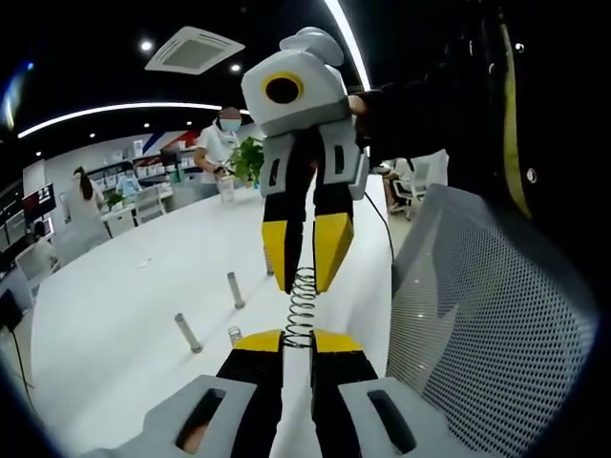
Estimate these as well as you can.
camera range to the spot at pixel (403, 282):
291 mm.
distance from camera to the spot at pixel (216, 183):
1522 mm.
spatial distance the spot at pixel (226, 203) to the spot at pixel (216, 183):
614 mm.
